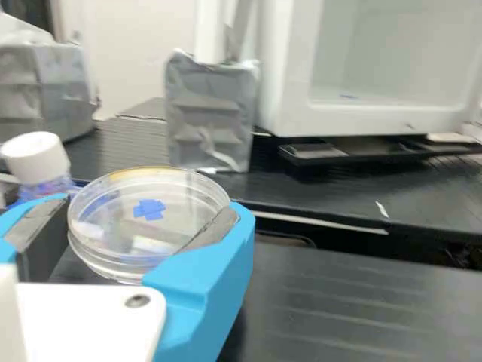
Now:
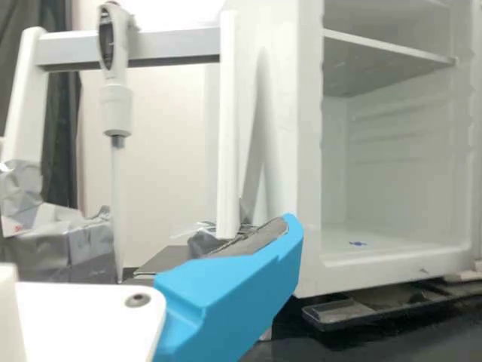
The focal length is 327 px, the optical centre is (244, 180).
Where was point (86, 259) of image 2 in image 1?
[58, 80]
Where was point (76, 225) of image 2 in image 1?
[42, 40]
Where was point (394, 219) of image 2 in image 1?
[392, 79]
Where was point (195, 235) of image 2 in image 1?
[172, 58]
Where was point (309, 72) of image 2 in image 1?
out of view
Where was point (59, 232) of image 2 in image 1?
[21, 42]
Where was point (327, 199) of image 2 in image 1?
[327, 55]
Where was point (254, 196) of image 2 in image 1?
[244, 29]
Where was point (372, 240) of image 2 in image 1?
[364, 95]
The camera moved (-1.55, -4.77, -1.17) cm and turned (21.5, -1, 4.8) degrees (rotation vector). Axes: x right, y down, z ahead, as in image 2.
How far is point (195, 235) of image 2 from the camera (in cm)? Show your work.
Same point in image 1: (172, 58)
Lens distortion: small
With the camera's turn undone = (172, 58) rotated by (-21.5, 1, -4.8) degrees = (178, 192)
Disparity in y = 192 − 235 = -43 px
Pixels from centre = 192 − 180 = 12 px
Depth = (focal length × move down − pixels from centre × move ahead) / disparity = (327 × (-4.77) − 12 × (-1.17)) / (-43) = (-1559.79 − (-14.04)) / (-43) = -1545.75 / (-43) = 35.9 cm
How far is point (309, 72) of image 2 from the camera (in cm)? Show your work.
Same point in image 1: out of view, so can't triangulate
Depth ≈ 37.5 cm
